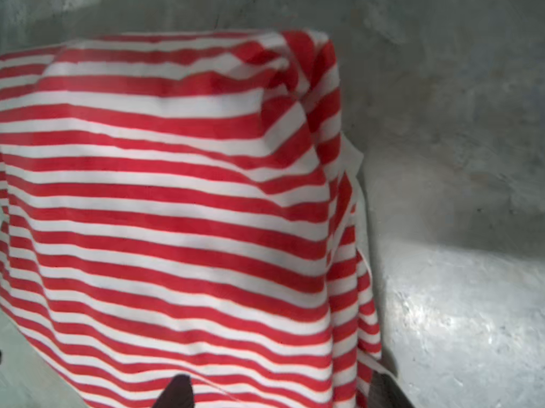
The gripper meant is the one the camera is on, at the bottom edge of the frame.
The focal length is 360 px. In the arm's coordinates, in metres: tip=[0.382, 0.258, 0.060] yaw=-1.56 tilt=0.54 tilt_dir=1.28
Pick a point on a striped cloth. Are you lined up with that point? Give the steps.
Striped cloth: pixel (176, 257)
Going straight down, the gripper lands at: (343, 289)
Gap right in the image ≈ -0.043 m
Gap up in the image ≈ 0.021 m
Image right, in the arm's axes = (cos(yaw), sin(yaw)) = (cos(-1.56), sin(-1.56)) = (0.011, -1.000)
Image up, in the arm's axes = (-sin(yaw), cos(yaw)) = (1.000, 0.011)
Move = gap right × image right + gap up × image up = -0.043 × (0.011, -1.000) + 0.021 × (1.000, 0.011) = (0.021, 0.043) m
Target = tip + move = (0.382, 0.258) + (0.021, 0.043) = (0.403, 0.301) m
Distance to move = √(0.021² + 0.043²) = 0.048 m
Lined up (within 0.02 m)? 0.048 ≥ 0.02, so no
